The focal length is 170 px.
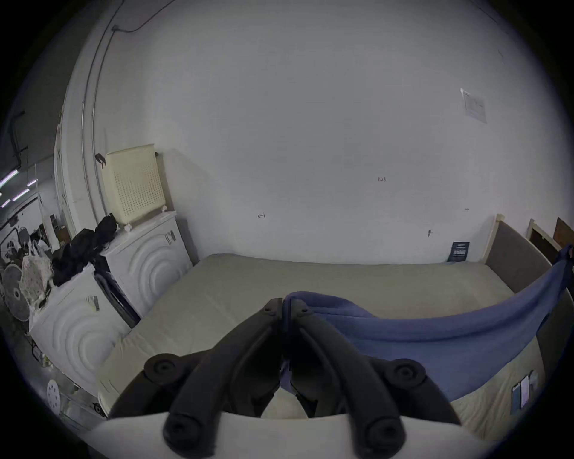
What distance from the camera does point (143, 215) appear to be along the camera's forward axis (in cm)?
83.1

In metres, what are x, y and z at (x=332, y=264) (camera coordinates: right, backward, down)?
(0.251, -0.914, 0.189)

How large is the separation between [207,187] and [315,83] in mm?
840

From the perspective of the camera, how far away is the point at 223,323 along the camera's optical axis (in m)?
0.585

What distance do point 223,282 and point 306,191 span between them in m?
0.635

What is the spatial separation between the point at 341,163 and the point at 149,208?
3.863ft

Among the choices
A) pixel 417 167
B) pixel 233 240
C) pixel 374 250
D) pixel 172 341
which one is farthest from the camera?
pixel 233 240

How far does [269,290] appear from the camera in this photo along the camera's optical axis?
76.2cm

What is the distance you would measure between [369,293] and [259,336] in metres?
0.751

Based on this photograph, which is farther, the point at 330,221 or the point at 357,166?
the point at 330,221

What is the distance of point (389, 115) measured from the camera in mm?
571

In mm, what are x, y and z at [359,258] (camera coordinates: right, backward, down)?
(415, -911, 162)

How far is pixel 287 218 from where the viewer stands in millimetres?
919

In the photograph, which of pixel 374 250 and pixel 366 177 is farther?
pixel 374 250

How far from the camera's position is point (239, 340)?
64 mm

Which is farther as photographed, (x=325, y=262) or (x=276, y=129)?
(x=325, y=262)

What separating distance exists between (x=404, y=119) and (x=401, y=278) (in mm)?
779

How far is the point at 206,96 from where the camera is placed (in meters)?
0.703

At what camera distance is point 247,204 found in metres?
0.942

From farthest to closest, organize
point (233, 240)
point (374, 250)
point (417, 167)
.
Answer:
1. point (233, 240)
2. point (374, 250)
3. point (417, 167)

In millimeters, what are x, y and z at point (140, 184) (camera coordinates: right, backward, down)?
(-926, -780, -288)

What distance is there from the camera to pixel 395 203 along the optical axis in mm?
741

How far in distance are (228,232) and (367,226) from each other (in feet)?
2.735
